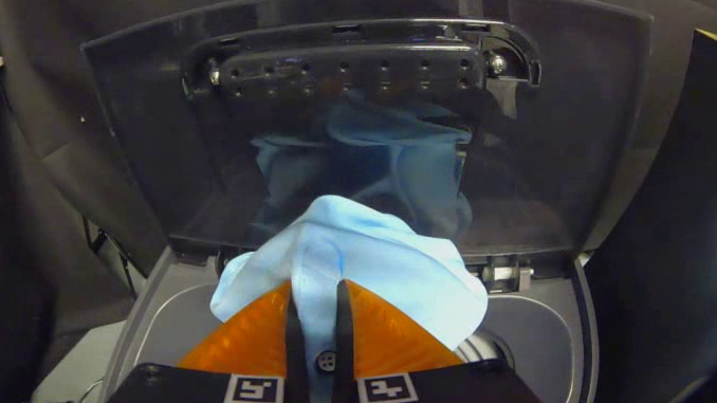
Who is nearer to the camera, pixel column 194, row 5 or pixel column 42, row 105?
pixel column 194, row 5
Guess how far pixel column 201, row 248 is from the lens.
about 29.6 centimetres
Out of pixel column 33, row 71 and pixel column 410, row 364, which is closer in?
pixel column 410, row 364
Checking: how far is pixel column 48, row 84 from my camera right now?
about 49.1 centimetres
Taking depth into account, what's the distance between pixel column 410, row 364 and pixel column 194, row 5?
about 56.0 centimetres
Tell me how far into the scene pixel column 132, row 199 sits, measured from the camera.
about 73.8 centimetres
